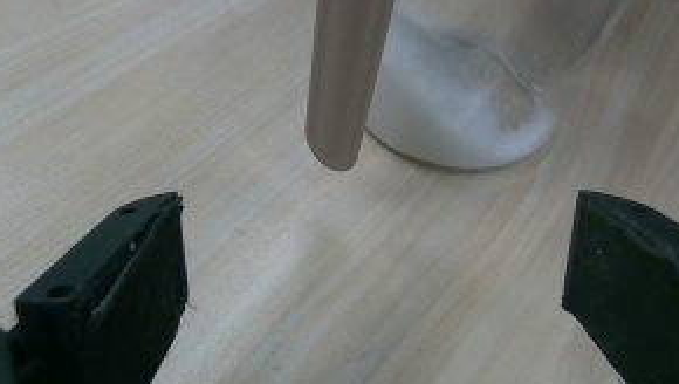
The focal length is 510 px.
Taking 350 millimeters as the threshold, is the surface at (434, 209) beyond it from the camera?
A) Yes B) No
B
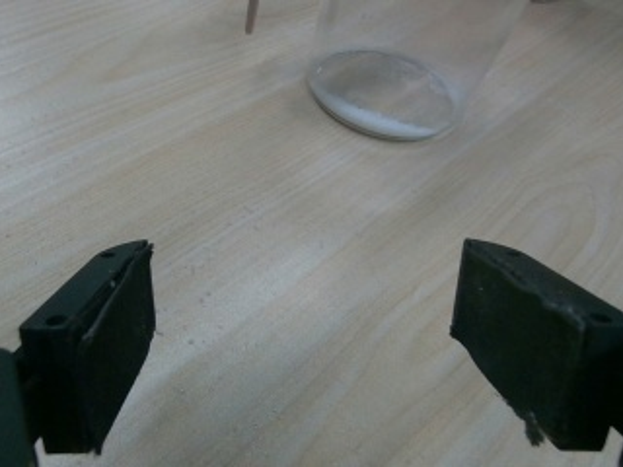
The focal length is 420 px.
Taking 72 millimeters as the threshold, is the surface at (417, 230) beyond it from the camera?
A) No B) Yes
B
